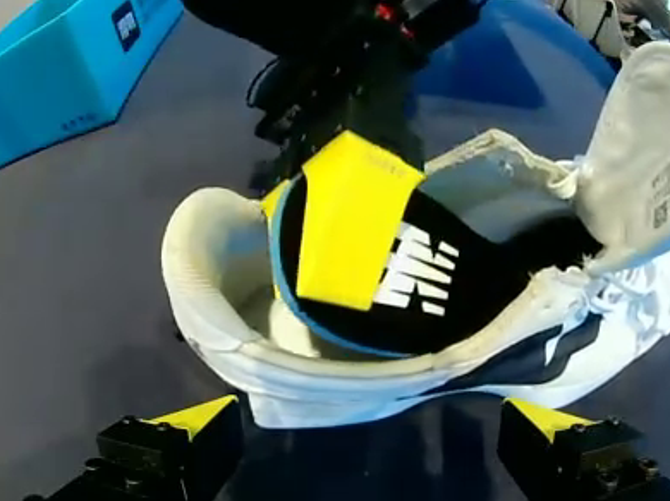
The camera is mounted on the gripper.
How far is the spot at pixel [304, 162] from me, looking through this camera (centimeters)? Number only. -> 9.6
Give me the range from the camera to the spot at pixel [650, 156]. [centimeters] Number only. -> 7.8
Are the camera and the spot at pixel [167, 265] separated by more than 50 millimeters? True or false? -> True
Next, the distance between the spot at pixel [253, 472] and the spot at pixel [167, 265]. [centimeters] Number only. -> 12.8
